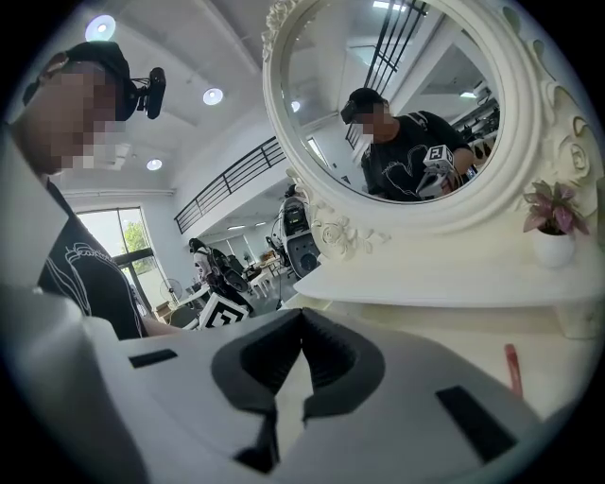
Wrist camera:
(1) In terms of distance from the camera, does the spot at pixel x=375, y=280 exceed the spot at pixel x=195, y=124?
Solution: No.
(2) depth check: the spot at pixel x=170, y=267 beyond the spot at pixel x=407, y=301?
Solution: Yes.
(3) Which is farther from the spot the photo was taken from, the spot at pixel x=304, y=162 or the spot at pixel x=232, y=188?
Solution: The spot at pixel x=232, y=188.
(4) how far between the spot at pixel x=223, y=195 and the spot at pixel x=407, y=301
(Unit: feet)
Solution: 15.6 feet.
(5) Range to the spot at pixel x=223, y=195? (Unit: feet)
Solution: 12.9 feet.
